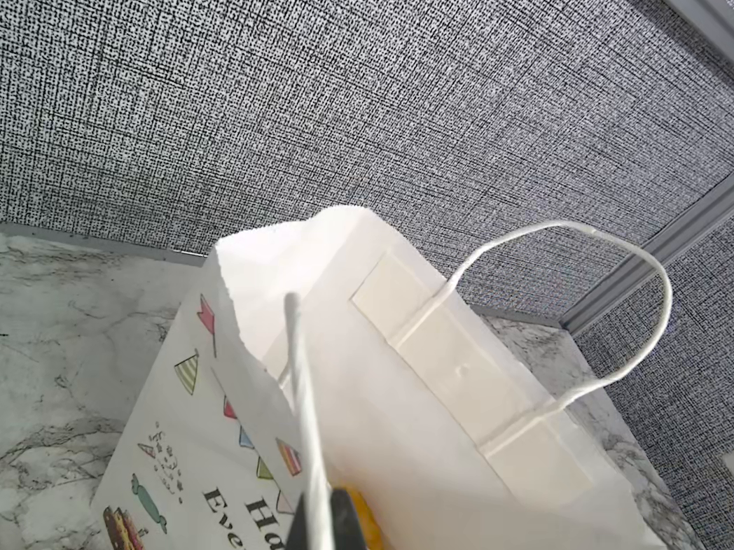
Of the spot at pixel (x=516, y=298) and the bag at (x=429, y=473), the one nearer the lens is the bag at (x=429, y=473).
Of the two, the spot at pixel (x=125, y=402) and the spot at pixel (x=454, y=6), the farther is the spot at pixel (x=454, y=6).
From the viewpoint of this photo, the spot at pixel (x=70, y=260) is 43.1cm away.
